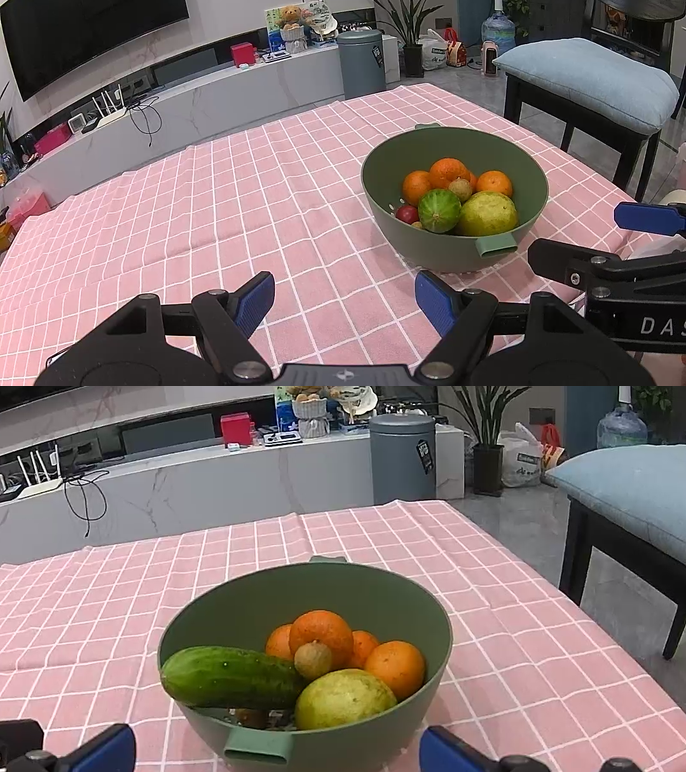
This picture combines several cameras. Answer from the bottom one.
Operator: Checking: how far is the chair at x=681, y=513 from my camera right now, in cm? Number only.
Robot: 38.9
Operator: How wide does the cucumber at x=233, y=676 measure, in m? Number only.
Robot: 0.035
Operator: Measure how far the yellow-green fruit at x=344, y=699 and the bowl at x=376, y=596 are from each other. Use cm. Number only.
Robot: 11.8
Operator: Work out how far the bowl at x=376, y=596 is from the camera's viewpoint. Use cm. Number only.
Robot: 37.1
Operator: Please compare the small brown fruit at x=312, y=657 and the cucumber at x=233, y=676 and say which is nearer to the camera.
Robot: cucumber
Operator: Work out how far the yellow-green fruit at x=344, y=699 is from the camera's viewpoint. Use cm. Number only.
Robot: 28.0
